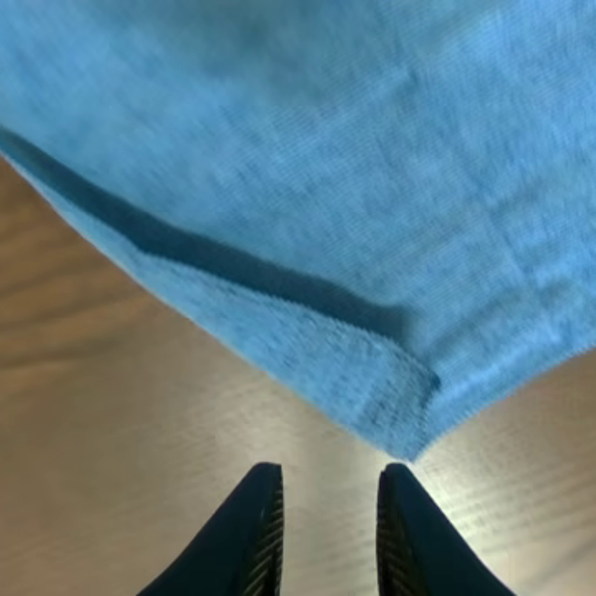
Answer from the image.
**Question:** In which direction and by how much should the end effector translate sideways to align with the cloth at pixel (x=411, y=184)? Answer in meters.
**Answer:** 0.035 m right.

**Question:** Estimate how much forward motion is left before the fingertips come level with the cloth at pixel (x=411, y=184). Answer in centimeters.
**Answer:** 14.3 cm.

